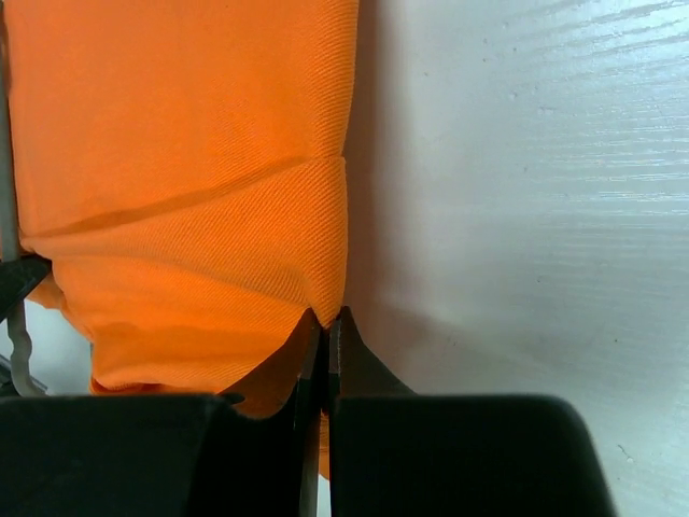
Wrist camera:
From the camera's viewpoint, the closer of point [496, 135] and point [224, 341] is point [496, 135].
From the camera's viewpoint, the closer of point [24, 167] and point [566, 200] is point [566, 200].
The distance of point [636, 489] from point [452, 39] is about 165mm.
